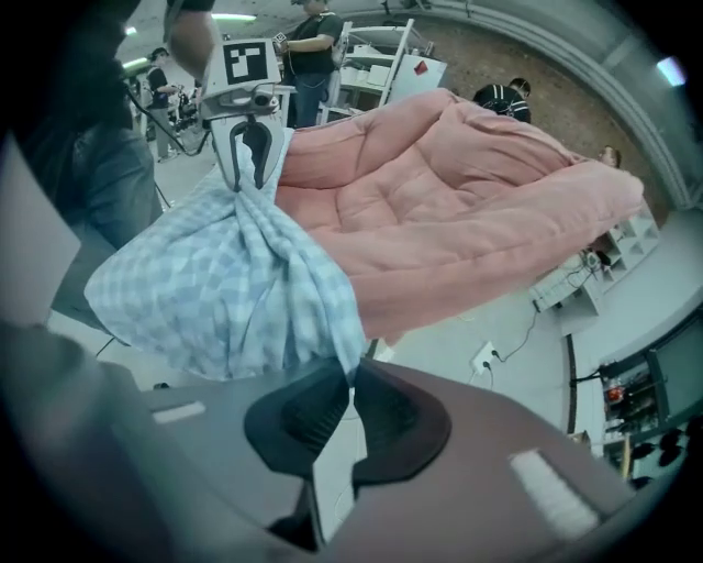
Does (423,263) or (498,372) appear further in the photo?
(498,372)

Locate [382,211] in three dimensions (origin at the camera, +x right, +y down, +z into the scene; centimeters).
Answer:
(7.0, -16.5, 41.0)

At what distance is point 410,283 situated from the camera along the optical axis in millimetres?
103

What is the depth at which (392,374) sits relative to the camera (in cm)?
8.0

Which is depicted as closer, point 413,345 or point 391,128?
point 391,128

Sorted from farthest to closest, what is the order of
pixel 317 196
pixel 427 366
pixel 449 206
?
1. pixel 427 366
2. pixel 317 196
3. pixel 449 206

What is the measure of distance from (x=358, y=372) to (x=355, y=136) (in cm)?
57.5

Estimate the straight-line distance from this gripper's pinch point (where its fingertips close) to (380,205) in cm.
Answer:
40.8

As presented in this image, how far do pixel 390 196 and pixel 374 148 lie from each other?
171 millimetres

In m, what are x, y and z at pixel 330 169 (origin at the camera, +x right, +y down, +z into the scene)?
(-0.078, -0.323, 0.454)

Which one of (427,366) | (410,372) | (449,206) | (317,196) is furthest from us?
(427,366)

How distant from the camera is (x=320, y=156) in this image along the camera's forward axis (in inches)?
16.58

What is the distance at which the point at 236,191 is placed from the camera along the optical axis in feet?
0.60

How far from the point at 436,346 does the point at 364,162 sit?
88.6 cm

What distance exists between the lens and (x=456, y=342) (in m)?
0.82

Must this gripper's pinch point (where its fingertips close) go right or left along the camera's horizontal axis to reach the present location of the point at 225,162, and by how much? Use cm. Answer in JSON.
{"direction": "left", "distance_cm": 15.7}

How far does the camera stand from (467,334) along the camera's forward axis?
2.839ft

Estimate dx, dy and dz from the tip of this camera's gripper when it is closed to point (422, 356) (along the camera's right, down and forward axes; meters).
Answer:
(0.333, 0.346, 0.626)

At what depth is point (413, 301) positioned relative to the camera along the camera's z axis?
0.10m

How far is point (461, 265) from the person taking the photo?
0.10 metres

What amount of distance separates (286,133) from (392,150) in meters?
0.32

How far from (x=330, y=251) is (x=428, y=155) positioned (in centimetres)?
41.7

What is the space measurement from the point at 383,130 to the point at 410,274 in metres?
0.51

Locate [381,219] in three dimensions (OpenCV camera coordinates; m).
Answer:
(0.064, -0.139, 0.395)

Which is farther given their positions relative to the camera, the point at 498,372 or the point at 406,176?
the point at 498,372

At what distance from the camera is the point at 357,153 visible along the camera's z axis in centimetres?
44.3

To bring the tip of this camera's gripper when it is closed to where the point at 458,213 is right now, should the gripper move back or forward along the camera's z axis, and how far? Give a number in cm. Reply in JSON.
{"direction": "forward", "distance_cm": 14.7}
